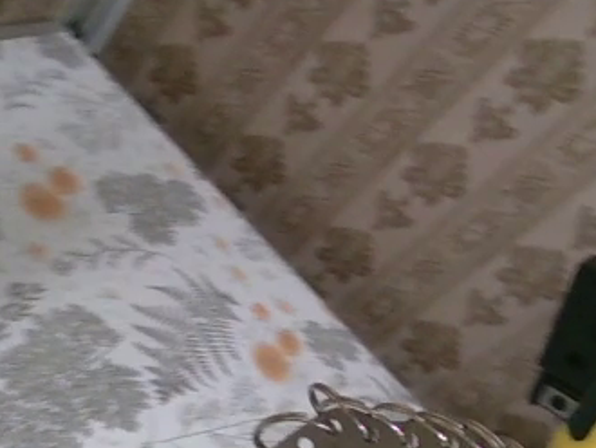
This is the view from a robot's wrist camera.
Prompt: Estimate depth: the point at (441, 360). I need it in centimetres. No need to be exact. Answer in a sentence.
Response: The camera sees the point at (441, 360) at a depth of 79 cm.

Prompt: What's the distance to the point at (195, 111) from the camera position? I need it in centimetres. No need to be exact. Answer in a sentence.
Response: Looking through the camera, the point at (195, 111) is about 81 cm away.

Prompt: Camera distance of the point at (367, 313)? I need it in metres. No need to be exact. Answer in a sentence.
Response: The estimated depth of the point at (367, 313) from the camera is 0.81 m.

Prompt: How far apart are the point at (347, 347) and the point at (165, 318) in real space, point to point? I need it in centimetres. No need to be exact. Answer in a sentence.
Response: A straight line from the point at (347, 347) to the point at (165, 318) would be 22 cm long.

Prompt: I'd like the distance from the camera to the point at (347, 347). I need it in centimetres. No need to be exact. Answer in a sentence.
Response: The z-distance from the camera to the point at (347, 347) is 71 cm.

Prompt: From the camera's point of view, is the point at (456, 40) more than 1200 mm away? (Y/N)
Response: N

